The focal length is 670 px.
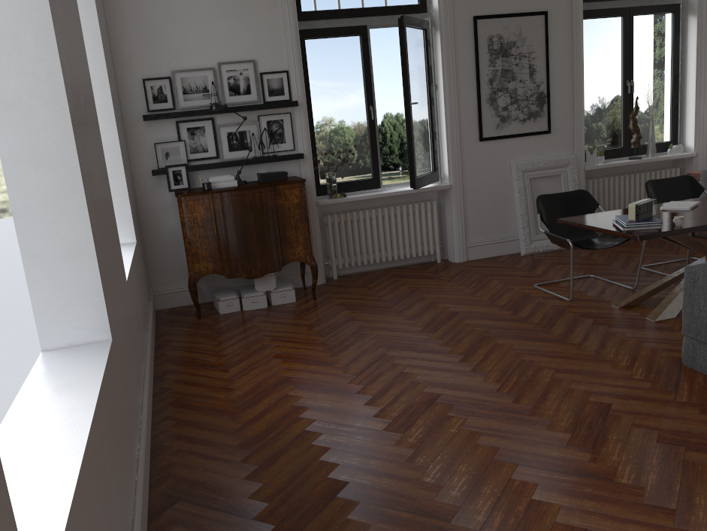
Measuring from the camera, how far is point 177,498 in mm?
3263

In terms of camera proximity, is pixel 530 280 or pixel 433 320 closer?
pixel 433 320

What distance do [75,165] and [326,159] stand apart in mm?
4699

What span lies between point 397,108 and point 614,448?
8.04 m

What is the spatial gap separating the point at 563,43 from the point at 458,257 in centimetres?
266

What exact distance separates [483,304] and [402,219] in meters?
1.97

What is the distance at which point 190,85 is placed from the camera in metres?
6.53

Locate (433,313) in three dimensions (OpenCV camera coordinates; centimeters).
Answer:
(70, 42, 587)

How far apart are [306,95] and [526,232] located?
291 cm

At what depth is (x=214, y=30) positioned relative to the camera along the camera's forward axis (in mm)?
6531

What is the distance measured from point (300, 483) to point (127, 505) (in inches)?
37.1

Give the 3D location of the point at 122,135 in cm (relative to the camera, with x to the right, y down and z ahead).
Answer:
(-211, -118, 605)

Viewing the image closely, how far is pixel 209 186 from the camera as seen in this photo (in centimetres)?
622

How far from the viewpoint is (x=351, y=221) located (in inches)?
296

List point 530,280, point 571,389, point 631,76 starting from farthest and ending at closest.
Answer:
1. point 631,76
2. point 530,280
3. point 571,389

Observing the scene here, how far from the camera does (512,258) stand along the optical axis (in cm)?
764

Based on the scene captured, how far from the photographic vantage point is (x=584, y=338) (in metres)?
4.91

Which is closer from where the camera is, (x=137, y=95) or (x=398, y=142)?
(x=137, y=95)

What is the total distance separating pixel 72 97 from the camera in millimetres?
2924

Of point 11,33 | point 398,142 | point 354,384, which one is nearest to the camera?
point 11,33

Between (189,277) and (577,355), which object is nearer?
(577,355)

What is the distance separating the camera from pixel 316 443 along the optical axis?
12.1ft

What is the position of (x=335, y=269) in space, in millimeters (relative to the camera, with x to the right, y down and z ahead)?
(-202, 47, 7438)
